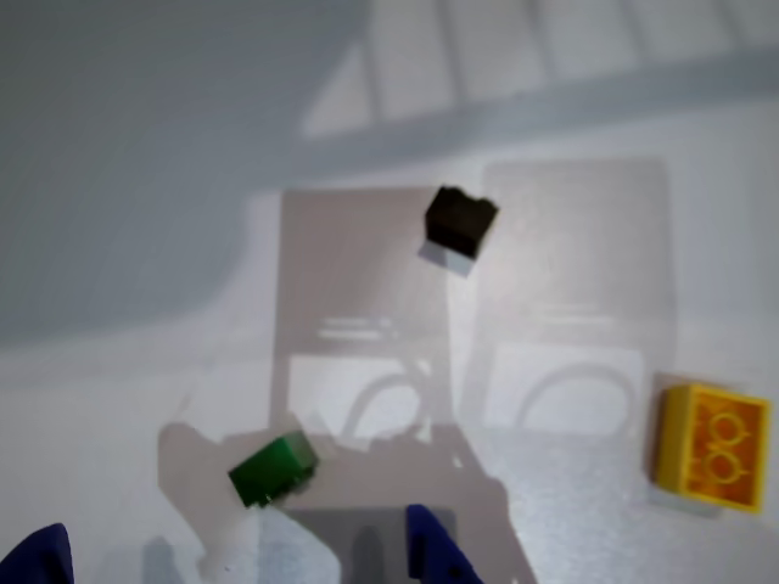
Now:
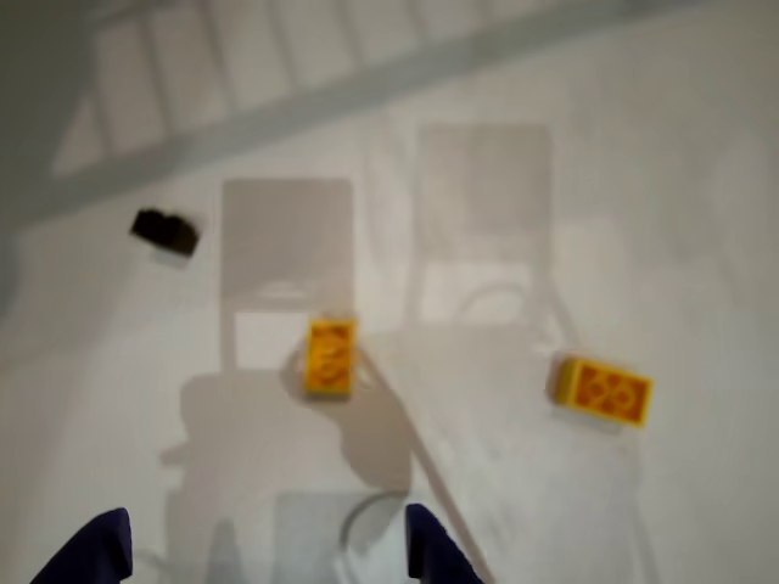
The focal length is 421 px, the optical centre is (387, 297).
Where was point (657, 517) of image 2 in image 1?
out of view
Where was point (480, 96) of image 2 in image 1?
out of view
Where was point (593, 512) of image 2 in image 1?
out of view
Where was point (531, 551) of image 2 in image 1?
out of view
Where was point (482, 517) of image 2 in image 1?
out of view
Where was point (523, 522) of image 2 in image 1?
out of view
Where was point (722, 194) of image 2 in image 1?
out of view
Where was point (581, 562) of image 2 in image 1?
out of view
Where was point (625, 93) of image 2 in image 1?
out of view
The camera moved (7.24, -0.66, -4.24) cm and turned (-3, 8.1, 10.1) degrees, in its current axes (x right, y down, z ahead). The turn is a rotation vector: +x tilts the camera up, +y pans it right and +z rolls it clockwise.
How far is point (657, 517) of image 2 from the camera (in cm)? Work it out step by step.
Match in image 1: out of view, so can't triangulate
Estimated depth ≈ 15.8 cm
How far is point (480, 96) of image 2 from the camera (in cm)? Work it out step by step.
Match in image 1: out of view, so can't triangulate
Estimated depth ≈ 17.8 cm
